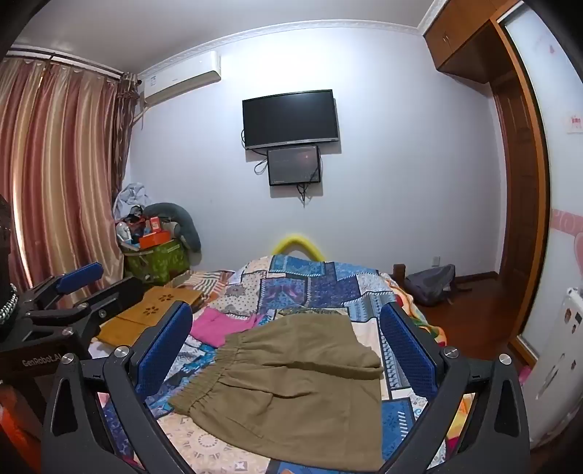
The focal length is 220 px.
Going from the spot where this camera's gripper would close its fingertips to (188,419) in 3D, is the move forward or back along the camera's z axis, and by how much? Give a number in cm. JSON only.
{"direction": "forward", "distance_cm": 12.9}

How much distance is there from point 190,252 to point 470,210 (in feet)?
8.731

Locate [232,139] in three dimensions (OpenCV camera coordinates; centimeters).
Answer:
(-43.8, -86.0, 171.3)

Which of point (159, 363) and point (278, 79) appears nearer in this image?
point (159, 363)

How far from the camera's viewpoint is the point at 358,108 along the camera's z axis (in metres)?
1.498

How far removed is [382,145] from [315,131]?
0.547 m

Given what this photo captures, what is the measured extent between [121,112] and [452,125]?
3179mm

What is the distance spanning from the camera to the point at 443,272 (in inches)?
57.60

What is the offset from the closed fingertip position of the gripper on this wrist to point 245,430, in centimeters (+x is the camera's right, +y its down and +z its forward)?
(-5.9, 24.1, 11.3)

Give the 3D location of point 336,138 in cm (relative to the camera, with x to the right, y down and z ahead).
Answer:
(38.5, -77.3, 152.7)

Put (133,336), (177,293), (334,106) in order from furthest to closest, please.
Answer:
(334,106) → (177,293) → (133,336)

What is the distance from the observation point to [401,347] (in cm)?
9.4

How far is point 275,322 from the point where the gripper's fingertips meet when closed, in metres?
0.516

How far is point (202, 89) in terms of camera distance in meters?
1.638

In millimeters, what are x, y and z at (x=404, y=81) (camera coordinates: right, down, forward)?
(1025, -1373, 1357)

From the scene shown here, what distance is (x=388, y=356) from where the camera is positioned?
46.8 cm

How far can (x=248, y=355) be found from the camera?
45.0cm

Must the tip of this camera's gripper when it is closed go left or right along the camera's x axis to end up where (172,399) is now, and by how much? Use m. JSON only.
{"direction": "left", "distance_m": 0.207}

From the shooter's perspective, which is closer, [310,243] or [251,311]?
[251,311]

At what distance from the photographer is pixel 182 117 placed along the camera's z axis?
68.05 inches

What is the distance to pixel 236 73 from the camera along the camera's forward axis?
1555mm

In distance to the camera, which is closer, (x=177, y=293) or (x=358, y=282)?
(x=358, y=282)

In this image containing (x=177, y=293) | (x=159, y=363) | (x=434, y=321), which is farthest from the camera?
(x=434, y=321)

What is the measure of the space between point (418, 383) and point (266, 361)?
414mm

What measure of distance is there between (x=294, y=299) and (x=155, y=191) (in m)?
1.842

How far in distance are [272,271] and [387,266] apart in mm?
1207

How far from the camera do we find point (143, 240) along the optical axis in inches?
59.63
